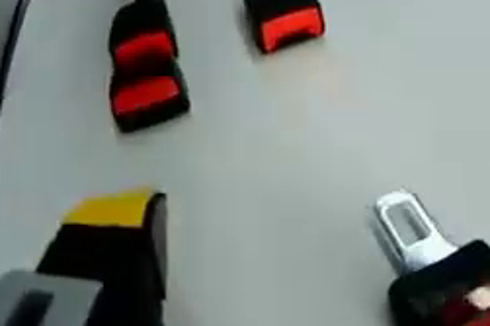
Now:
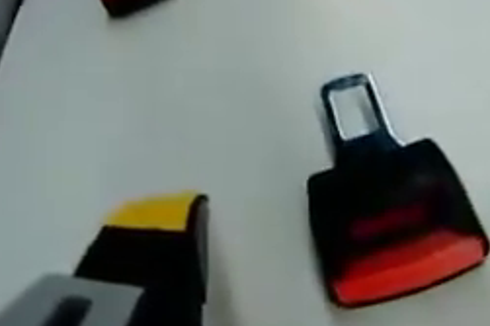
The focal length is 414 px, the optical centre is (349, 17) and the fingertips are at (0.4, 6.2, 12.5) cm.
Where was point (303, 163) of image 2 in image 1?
[364, 270]
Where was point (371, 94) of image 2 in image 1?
[416, 207]
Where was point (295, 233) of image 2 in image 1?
out of view
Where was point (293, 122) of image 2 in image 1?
[347, 236]
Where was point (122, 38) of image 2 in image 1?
[140, 157]
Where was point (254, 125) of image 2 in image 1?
[311, 242]
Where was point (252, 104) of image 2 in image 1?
[303, 223]
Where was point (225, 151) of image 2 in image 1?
[286, 266]
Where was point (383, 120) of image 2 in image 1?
[433, 227]
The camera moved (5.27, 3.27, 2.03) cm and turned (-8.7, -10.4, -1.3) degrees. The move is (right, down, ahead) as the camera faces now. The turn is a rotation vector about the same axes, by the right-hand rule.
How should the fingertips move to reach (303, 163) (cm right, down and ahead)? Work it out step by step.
Same point in image 1: (364, 270)
Lens distortion: significant, but it mostly cancels in the depth
With the camera's turn undone = (364, 270) rotated by (8.7, 10.4, 1.3) degrees = (432, 196)
Disparity in x = 432 − 303 = 129 px
Pixels from centre = 432 − 349 = 83 px
Depth = (focal length × move right − pixels from centre × move ahead) / disparity = (414 × 5.27 − 83 × 2.03) / 129 = (2181.78 − 168.49) / 129 = 2013.29 / 129 = 15.6 cm
Right of the camera ≈ -1.8 cm
Down from the camera ≈ 5.7 cm
From the fingertips = (right, down, depth) − fingertips = (-1.8, 5.7, 15.6) − (0.4, 6.2, 12.5) = (-2.2, -0.5, 3.1) cm
Between the fingers? no
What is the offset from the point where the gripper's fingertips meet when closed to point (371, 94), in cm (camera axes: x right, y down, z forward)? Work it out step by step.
Same point in image 1: (416, 207)
Lens distortion: significant, but it mostly cancels in the depth
With the camera's turn undone = (416, 207) rotated by (8.7, 10.4, 1.3) degrees = (487, 144)
Disparity in x = 487 − 371 = 116 px
Pixels from centre = 487 − 349 = 138 px
Depth = (focal length × move right − pixels from centre × move ahead) / disparity = (414 × 5.27 − 138 × 2.03) / 116 = (2181.78 − 280.14) / 116 = 1901.64 / 116 = 16.4 cm
Right of the camera = (x − centre x) × depth / focal length = (371 − 349) × 16.4 / 414 = 0.9 cm
Down from the camera = (y − centre y) × depth / focal length = (94 − 17) × 16.4 / 414 = 3.1 cm
From the fingertips = (right, down, depth) − fingertips = (0.9, 3.1, 16.4) − (0.4, 6.2, 12.5) = (0.5, -3.1, 3.9) cm
Between the fingers? no
